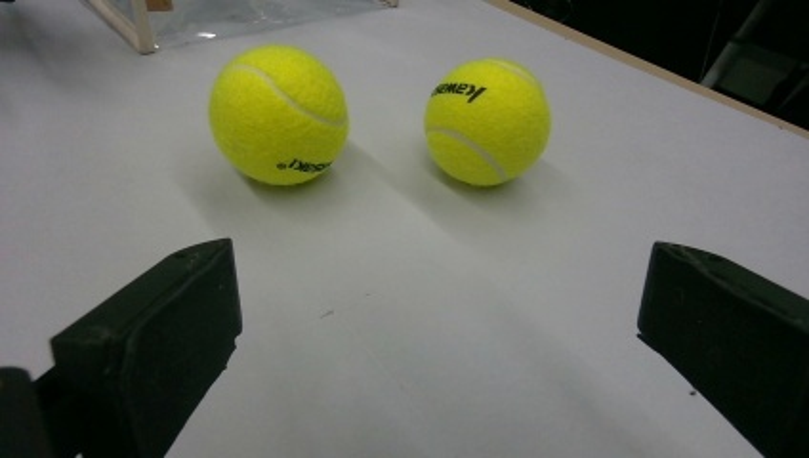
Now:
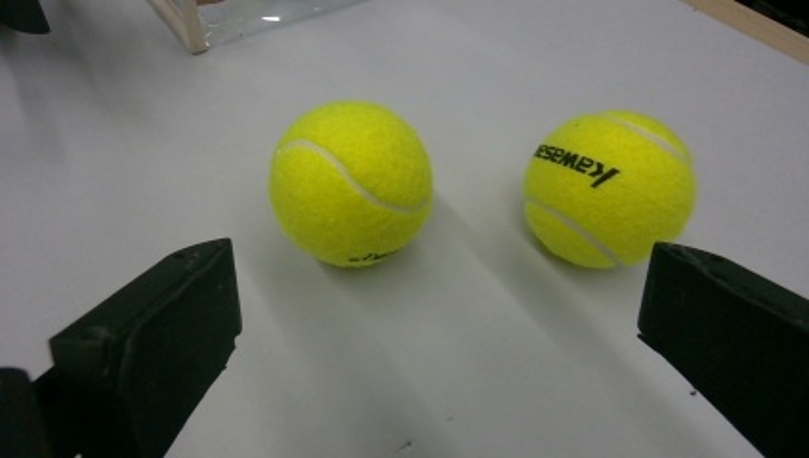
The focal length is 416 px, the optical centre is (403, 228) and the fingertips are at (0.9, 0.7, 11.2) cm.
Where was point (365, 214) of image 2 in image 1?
[288, 116]
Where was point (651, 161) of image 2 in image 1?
[508, 80]
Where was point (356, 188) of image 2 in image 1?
[280, 95]
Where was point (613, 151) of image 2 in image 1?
[481, 76]
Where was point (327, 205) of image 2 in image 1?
[257, 109]
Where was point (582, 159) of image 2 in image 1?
[460, 85]
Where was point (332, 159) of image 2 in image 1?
[261, 74]
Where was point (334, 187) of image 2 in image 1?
[263, 94]
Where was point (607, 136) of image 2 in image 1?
[477, 68]
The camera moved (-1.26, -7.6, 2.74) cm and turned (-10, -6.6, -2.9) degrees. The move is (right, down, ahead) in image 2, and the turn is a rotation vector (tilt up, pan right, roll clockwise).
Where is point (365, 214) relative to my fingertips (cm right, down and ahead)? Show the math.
In image 1: (288, 116)
Lens distortion: small
Without the rotation = (288, 116) rotated by (10, 6.6, 2.9) degrees = (340, 32)
Shift in y = 32 - 214 = -182 px
Pixels from centre = 32 - 228 = -196 px
Depth = (focal length × move down - pixels from centre × move ahead) / shift = (416 × (-7.6) - (-196) × 2.74) / (-182) = (-3161.6 - (-537.04)) / (-182) = -2624.56 / (-182) = 14.4 cm
Right of the camera = (x - centre x) × depth / focal length = (365 - 403) × 14.4 / 416 = -1.3 cm
Down from the camera = (y - centre y) × depth / focal length = (214 - 228) × 14.4 / 416 = -0.5 cm
Offset = (right, down, depth) - fingertips = (-1.3, -0.5, 14.4) - (0.9, 0.7, 11.2) = (-2.2, -1.2, 3.2) cm
Is that point where the fingertips would close? no
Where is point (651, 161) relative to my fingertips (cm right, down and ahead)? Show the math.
In image 1: (508, 80)
Lens distortion: small
Without the rotation = (508, 80) rotated by (10, 6.6, 2.9) degrees = (583, -9)
Shift in y = -9 - 161 = -170 px
Pixels from centre = -9 - 228 = -237 px
Depth = (focal length × move down - pixels from centre × move ahead) / shift = (416 × (-7.6) - (-237) × 2.74) / (-170) = (-3161.6 - (-649.38)) / (-170) = -2512.22 / (-170) = 14.8 cm
Right of the camera = (x - centre x) × depth / focal length = (651 - 403) × 14.8 / 416 = 8.8 cm
Down from the camera = (y - centre y) × depth / focal length = (161 - 228) × 14.8 / 416 = -2.4 cm
Offset = (right, down, depth) - fingertips = (8.8, -2.4, 14.8) - (0.9, 0.7, 11.2) = (7.9, -3.1, 3.6) cm
Is that point where the fingertips would close? no
